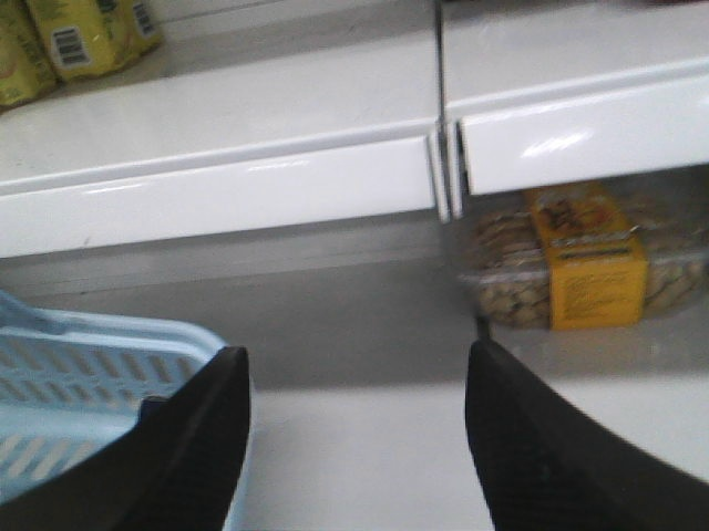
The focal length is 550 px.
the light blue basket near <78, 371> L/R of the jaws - Left
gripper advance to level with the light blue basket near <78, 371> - 0.21 metres
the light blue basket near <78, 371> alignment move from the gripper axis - 0.18 metres to the left / 0.14 metres down
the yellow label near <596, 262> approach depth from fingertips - 0.31 metres
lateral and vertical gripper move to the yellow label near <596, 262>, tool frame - 0.20 metres to the right / 0.10 metres down
